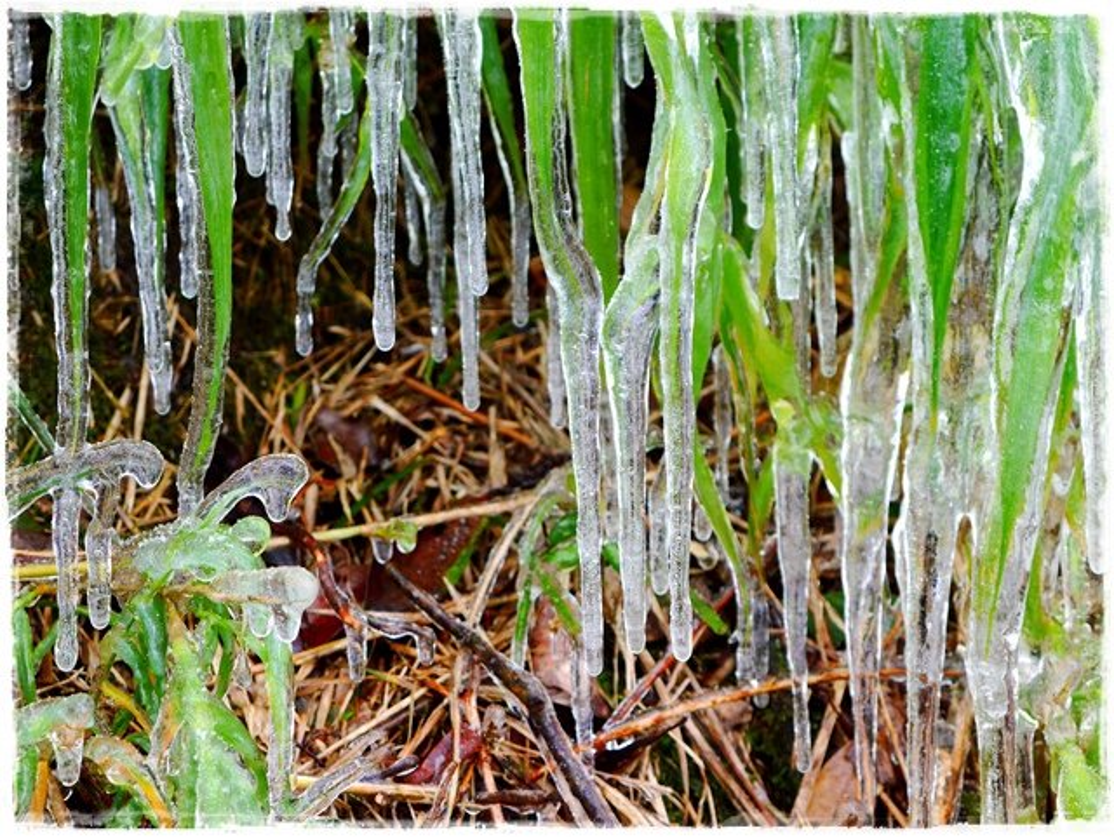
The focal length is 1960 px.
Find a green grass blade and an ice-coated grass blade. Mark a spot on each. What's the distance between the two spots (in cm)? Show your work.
Green grass blade: pixel (568, 293), depth ≈ 52.6 cm
Ice-coated grass blade: pixel (1031, 357), depth ≈ 53.3 cm
Difference across the image ≈ 12.7 cm
Depth difference = 53.3 - 52.6 = 0.7 cm
Total distance = √(difference across the image² + depth difference²) = √(12.7² + 0.7²) = 12.7 cm
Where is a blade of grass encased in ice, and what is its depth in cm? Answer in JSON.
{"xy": [218, 237], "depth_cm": 53.4}
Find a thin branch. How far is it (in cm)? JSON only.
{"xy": [726, 700], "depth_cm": 63.0}
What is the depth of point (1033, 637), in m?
0.60
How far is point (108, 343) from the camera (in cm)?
71.5
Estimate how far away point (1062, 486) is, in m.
0.60
